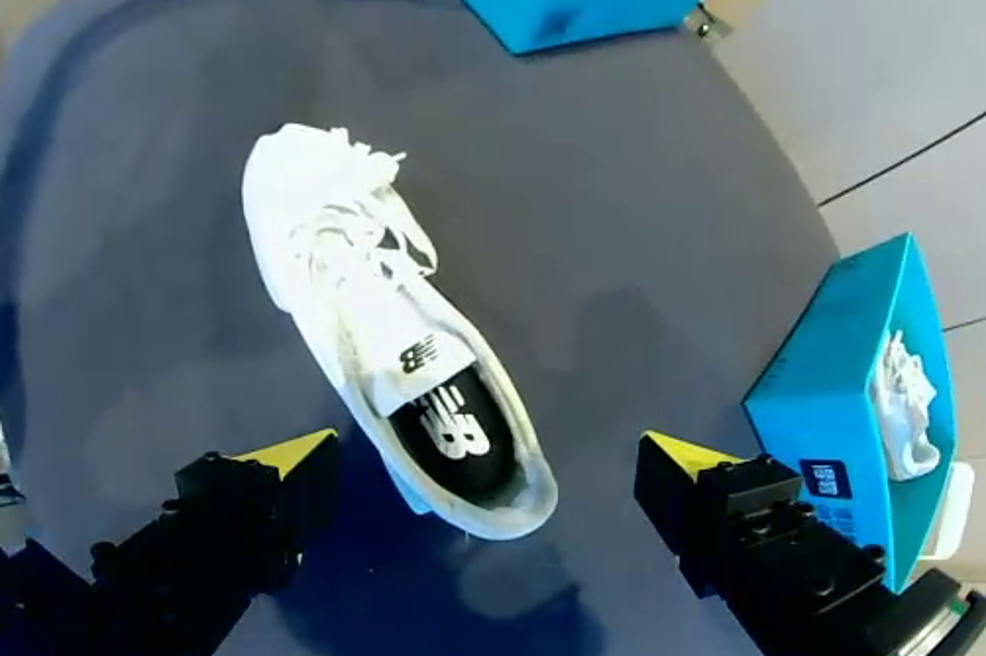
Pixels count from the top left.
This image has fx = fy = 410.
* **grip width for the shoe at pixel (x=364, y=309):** 0.070 m
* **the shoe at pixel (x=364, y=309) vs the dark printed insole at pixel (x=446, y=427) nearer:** The shoe
